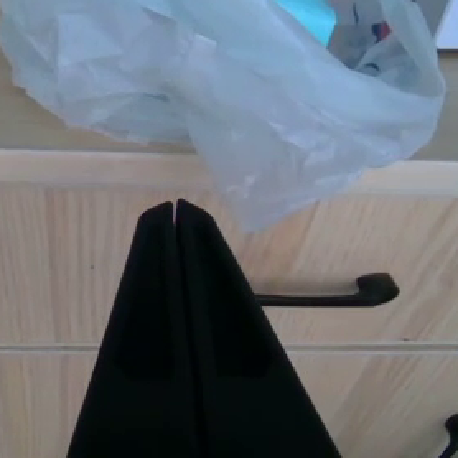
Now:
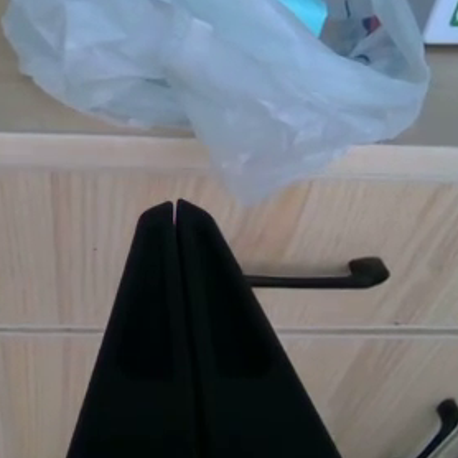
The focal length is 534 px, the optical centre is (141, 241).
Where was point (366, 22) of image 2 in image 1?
[376, 28]
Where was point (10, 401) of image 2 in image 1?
[6, 417]
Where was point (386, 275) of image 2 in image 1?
[395, 292]
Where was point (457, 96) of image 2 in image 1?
out of view
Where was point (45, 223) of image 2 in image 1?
[39, 240]
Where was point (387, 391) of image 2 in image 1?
[395, 406]
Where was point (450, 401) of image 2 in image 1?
out of view
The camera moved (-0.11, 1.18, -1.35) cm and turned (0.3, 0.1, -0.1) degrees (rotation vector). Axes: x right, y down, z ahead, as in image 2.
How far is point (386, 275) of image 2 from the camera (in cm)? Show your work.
In image 1: (395, 292)
Lens distortion: small
Without the rotation = (395, 292) rotated by (-0.3, -0.1, 0.1) degrees = (394, 295)
Parallax in y = 295 − 275 = 20 px
Pixels from centre = 295 − 241 = 54 px
Depth = (focal length × move down − pixels from centre × move ahead) / parallax = (534 × 1.18 − 54 × (-1.35)) / 20 = (630.12 − (-72.9)) / 20 = 703.02 / 20 = 35.2 cm
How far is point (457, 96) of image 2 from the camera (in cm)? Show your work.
In image 1: out of view, so can't triangulate
Estimated depth ≈ 31.6 cm
